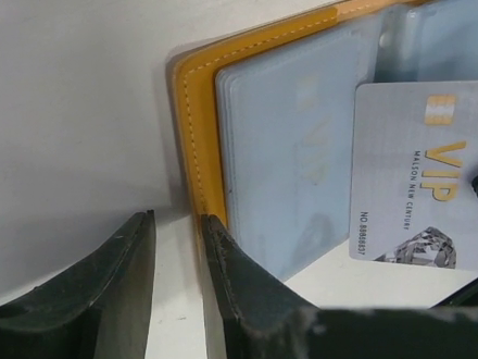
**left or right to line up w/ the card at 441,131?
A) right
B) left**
A

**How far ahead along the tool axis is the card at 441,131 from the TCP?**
3.0 cm

